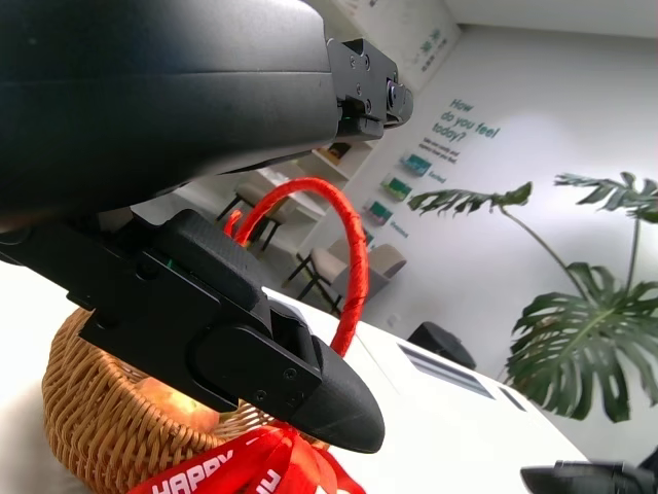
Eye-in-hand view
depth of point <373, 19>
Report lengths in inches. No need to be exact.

144in

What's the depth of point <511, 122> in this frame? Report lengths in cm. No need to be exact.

320cm

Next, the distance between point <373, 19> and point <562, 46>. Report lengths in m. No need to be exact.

1.60m

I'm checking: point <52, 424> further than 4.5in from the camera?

Yes

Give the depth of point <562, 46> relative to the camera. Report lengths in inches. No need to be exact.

124in

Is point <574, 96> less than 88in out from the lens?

No

